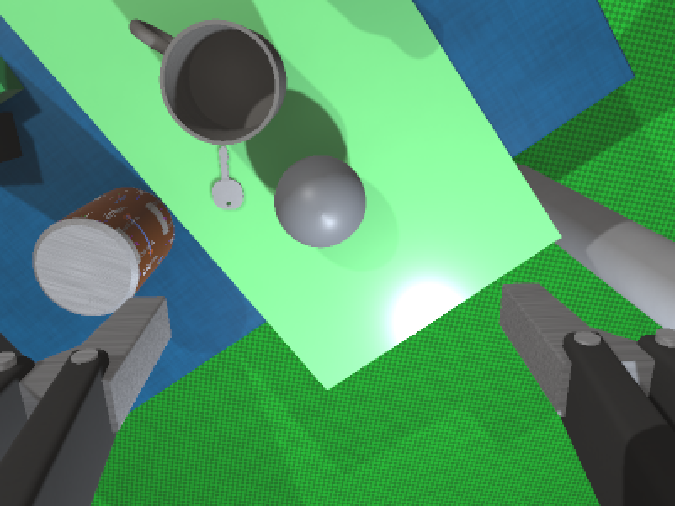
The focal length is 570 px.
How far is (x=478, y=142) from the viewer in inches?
19.04

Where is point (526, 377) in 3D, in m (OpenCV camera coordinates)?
(0.464, 0.306, 1.393)

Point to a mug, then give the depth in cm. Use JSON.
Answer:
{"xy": [217, 78], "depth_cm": 45.9}

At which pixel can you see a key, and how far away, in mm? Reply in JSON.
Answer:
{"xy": [226, 185], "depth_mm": 488}

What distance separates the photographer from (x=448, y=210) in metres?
0.502

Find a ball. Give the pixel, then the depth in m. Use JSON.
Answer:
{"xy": [320, 200], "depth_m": 0.422}

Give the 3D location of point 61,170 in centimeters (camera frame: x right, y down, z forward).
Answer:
(-23.6, -7.1, 48.6)

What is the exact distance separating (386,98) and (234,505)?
1341 millimetres

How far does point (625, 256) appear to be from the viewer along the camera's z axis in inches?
28.05

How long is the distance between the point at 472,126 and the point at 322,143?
12.6 centimetres

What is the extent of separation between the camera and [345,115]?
0.474 meters

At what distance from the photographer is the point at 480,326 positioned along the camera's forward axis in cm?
134.7

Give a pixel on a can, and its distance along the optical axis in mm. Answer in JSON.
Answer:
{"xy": [103, 251], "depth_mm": 392}

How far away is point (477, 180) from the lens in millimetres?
494

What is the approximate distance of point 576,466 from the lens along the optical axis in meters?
1.481

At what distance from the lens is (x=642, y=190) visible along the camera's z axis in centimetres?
125.0
